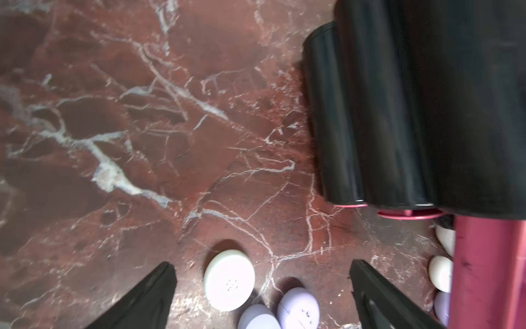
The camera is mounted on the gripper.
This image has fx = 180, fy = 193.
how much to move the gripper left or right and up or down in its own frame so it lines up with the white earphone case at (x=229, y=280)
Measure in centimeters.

3.2 centimeters left and 8.4 centimeters down

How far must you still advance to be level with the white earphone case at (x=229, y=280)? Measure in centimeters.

4.7 centimeters

